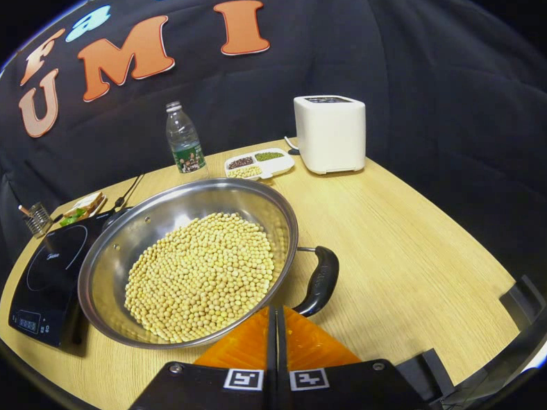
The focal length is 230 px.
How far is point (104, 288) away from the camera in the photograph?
20.9 cm

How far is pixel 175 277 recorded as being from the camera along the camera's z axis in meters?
0.257

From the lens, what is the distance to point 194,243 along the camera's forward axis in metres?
0.307

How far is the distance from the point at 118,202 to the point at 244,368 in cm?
55.6

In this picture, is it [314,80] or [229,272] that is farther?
[314,80]

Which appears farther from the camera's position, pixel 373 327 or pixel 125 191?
pixel 125 191

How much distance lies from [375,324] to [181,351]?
0.200 m

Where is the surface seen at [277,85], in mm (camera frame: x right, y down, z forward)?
(13, -482, 685)

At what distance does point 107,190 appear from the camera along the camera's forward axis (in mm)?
642

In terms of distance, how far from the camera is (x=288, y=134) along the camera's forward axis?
80.3 cm

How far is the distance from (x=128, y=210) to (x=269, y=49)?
28.47 inches

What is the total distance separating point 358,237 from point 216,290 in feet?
0.660

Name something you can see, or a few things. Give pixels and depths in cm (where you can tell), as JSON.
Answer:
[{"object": "divided snack tray", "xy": [259, 164], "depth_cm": 52.8}, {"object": "white appliance", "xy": [330, 132], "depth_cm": 38.9}, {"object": "steel pot", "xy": [105, 278], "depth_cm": 22.5}, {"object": "sandwich plate", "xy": [83, 207], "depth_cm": 43.9}, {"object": "small metal rack", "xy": [35, 219]}, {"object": "water bottle", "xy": [184, 140]}]

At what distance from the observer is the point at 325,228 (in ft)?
1.035

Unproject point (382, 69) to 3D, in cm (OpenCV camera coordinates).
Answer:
(43.4, -62.6, 65.5)

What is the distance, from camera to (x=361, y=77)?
0.680m

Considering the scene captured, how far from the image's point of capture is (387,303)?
189mm

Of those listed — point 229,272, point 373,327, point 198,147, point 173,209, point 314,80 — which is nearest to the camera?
point 373,327
